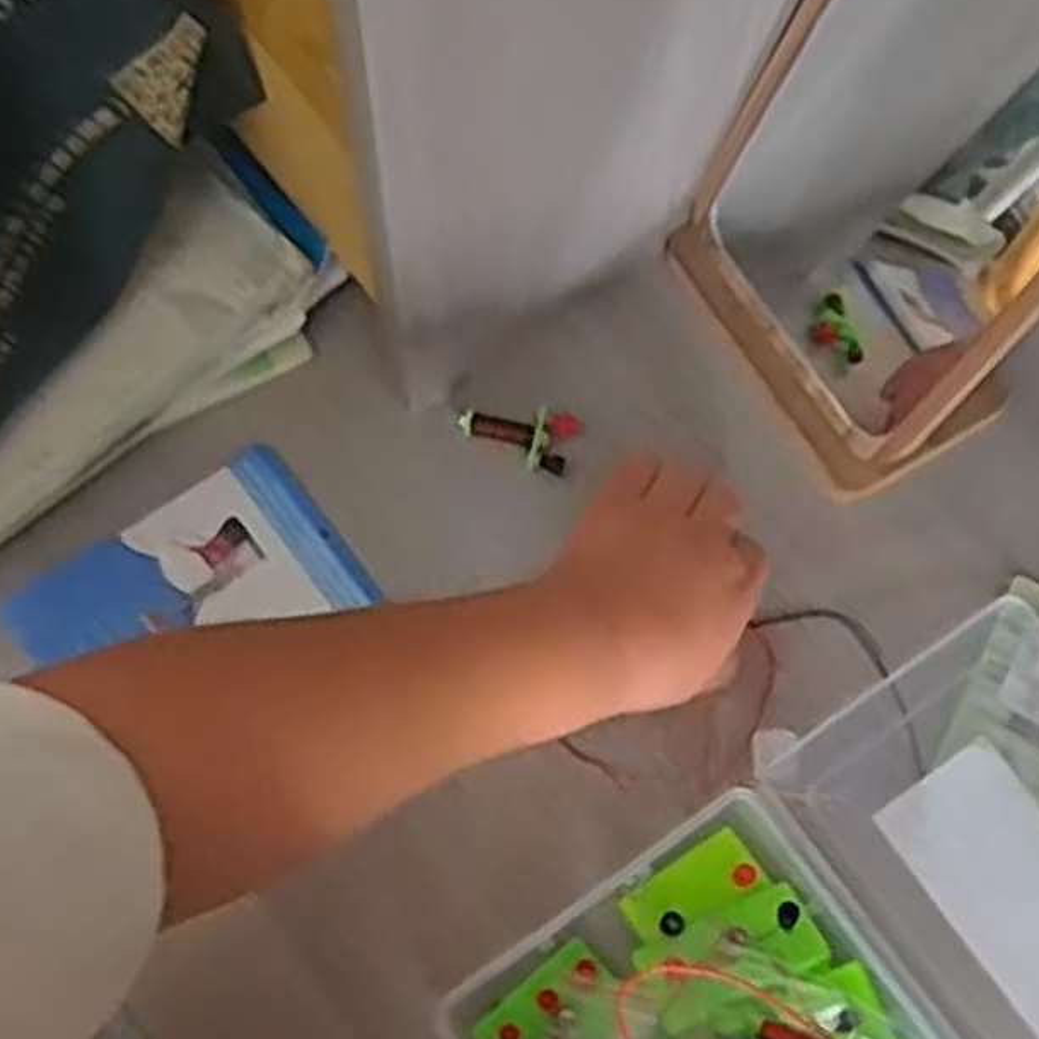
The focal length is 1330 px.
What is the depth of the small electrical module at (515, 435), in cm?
62.0
